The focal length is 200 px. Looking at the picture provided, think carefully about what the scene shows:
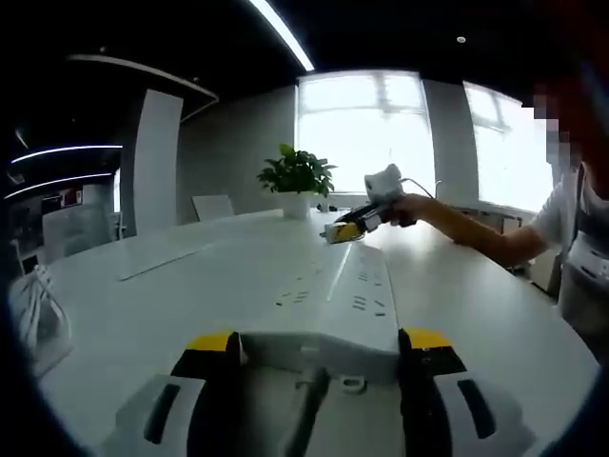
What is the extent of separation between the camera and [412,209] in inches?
16.23

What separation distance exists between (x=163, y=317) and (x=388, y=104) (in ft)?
9.60

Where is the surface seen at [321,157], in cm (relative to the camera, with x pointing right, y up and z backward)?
(11.5, 103.9, -251.2)

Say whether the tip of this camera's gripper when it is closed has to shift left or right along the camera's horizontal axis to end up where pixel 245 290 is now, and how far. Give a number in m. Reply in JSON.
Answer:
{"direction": "left", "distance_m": 0.072}

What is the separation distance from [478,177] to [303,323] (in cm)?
291.1

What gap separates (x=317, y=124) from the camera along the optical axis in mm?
2433

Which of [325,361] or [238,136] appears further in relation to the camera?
[238,136]

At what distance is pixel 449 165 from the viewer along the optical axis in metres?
2.00

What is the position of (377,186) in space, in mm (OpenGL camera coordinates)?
(139, 108, -407)

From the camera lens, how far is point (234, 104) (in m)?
2.47

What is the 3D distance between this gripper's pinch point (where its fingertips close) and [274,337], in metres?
0.03

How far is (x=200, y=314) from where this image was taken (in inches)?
6.09

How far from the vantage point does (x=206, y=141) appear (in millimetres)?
2670

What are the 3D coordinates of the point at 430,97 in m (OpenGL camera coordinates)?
(1.590, 1.868, -1.870)

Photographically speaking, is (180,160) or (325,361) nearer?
(325,361)

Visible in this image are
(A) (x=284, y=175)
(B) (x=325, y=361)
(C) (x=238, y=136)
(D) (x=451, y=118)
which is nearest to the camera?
(B) (x=325, y=361)

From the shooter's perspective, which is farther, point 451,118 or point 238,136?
point 238,136

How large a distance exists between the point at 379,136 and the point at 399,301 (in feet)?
8.47

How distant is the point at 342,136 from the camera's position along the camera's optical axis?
7.809 feet

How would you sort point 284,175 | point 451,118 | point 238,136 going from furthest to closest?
point 238,136 > point 451,118 > point 284,175

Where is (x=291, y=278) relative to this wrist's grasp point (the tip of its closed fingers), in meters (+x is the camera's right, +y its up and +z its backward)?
(-0.023, -0.001, -0.121)

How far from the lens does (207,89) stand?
202.9cm

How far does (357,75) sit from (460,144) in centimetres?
169.3

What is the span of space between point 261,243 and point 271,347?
35.2cm

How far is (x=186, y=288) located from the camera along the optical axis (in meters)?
0.20

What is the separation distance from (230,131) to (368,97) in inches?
80.91

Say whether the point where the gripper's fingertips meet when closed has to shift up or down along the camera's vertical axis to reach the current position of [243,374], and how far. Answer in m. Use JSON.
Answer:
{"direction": "down", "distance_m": 0.031}
